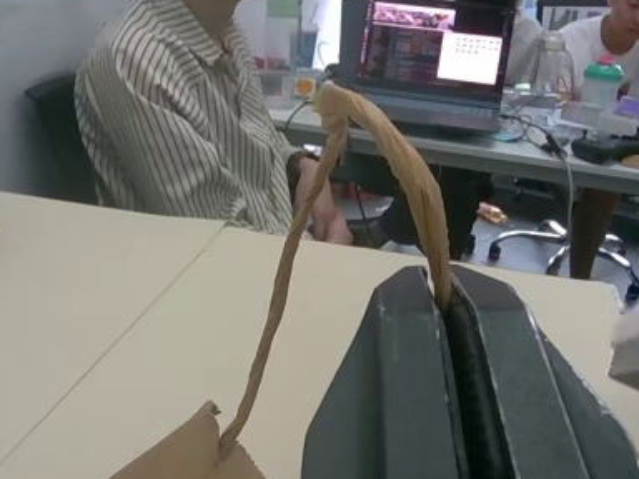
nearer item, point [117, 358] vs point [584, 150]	Point [117, 358].
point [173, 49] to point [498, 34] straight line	27 in.
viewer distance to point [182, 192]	42 in.
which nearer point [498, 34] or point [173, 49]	Point [173, 49].
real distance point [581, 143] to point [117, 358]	38 in.
